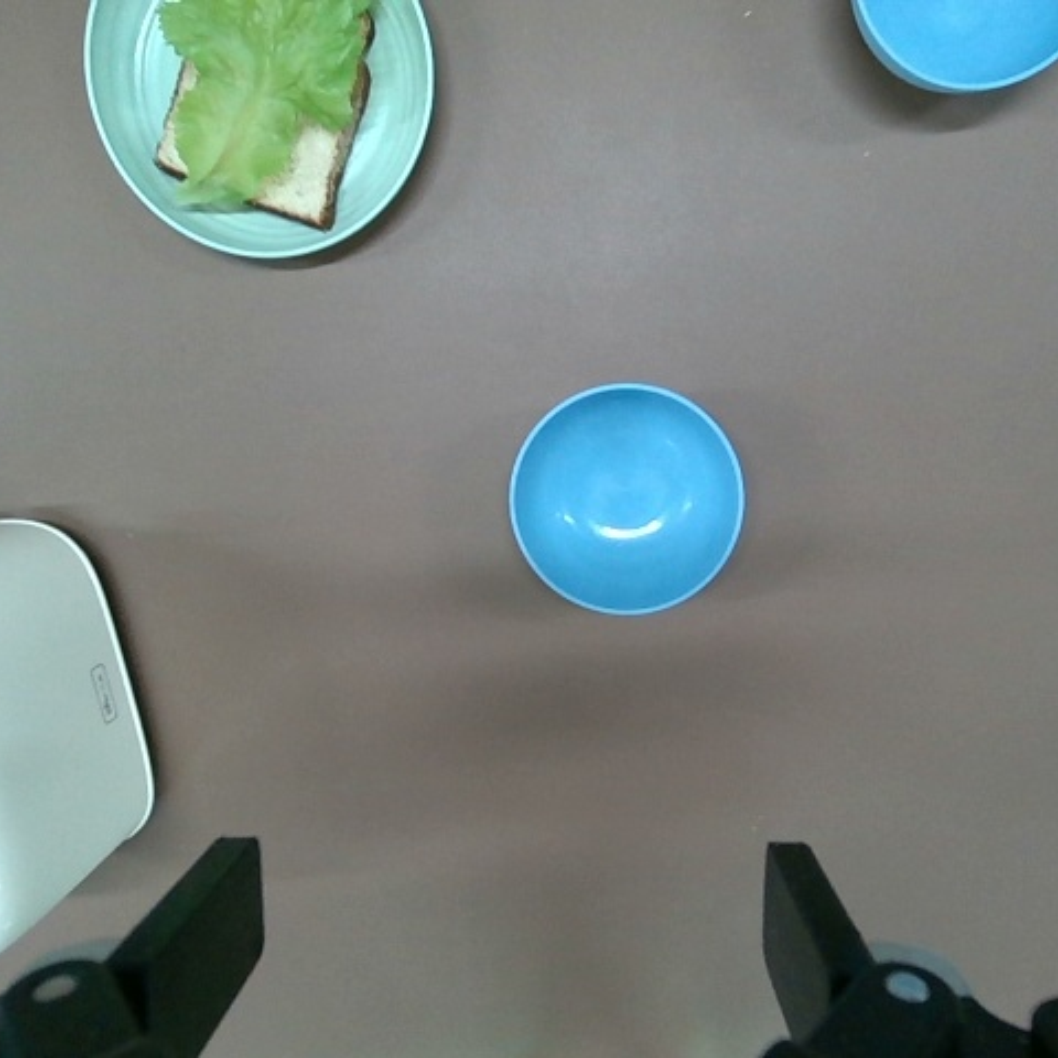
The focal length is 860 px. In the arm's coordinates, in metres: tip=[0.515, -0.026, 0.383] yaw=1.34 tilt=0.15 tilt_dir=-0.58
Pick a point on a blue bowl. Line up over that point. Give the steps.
Blue bowl: at (624, 483)
Going straight down, the gripper lands at: (583, 503)
Offset right in the image ≈ 0.026 m
Offset up in the image ≈ 0.012 m
Image right, in the arm's axes = (cos(yaw), sin(yaw)) = (cos(1.34), sin(1.34)) = (0.229, 0.973)
Image up, in the arm's axes = (-sin(yaw), cos(yaw)) = (-0.973, 0.229)
Move = offset right × image right + offset up × image up = 0.026 × (0.229, 0.973) + 0.012 × (-0.973, 0.229) = (-0.006, 0.028) m
Target = tip + move = (0.515, -0.026) + (-0.006, 0.028) = (0.509, 0.002) m
Distance to move = √((-0.006)² + 0.028²) = 0.029 m
Lined up before the move (within 0.02 m)? 0.029 ≥ 0.02, so no
